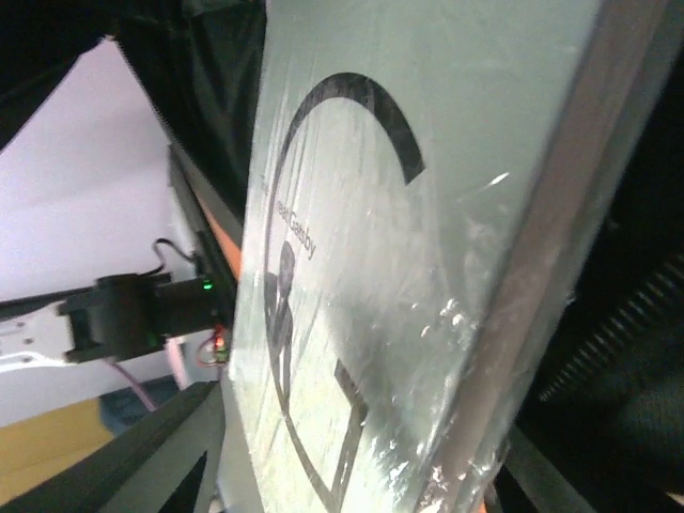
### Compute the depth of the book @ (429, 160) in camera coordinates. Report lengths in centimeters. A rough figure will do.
~7 cm

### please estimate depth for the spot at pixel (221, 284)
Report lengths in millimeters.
~466 mm

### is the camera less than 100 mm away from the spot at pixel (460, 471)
Yes

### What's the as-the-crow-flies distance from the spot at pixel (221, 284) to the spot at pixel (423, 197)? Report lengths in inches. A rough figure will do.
~17 in

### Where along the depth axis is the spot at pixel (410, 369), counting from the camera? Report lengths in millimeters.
~75 mm

